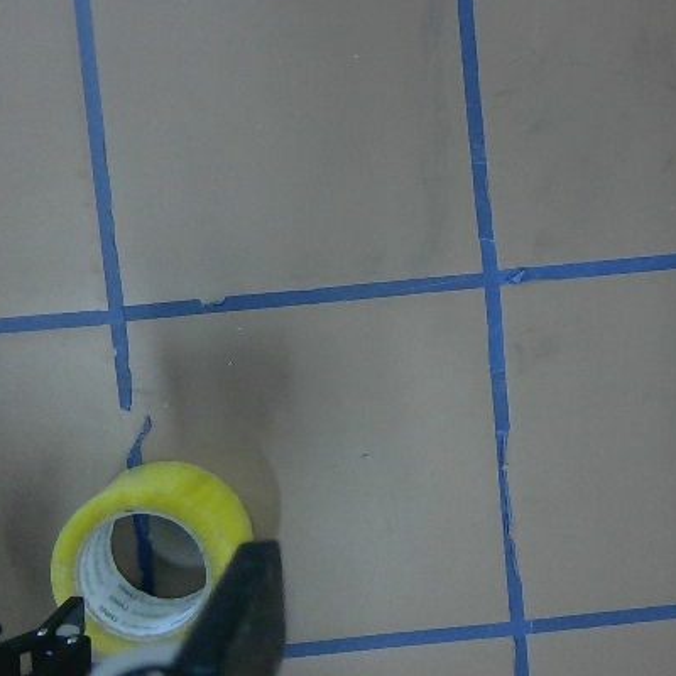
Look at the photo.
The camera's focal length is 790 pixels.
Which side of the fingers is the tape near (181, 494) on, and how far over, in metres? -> 0.183 to the left
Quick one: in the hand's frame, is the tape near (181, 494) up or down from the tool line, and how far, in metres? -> 0.109 down
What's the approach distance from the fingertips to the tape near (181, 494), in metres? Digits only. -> 0.305
